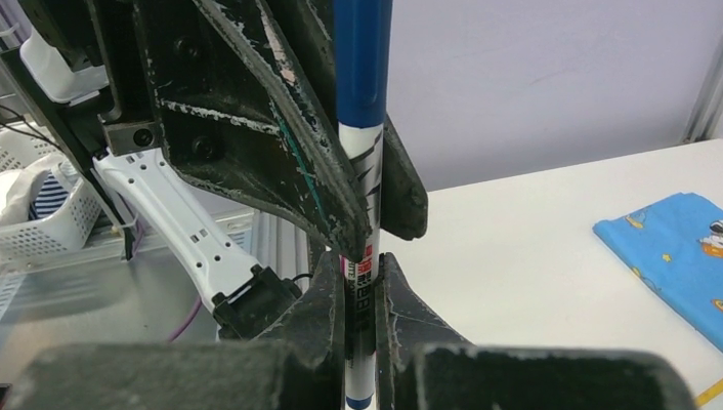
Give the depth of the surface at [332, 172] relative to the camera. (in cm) Approx. 9.9 cm.
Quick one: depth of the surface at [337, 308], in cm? Approx. 9.5 cm.
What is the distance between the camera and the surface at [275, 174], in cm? Approx. 12.3 cm.
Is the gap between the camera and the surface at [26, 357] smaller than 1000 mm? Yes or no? Yes.
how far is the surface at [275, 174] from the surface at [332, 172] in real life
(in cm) Approx. 2.9 cm.
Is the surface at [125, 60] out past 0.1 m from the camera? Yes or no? Yes.
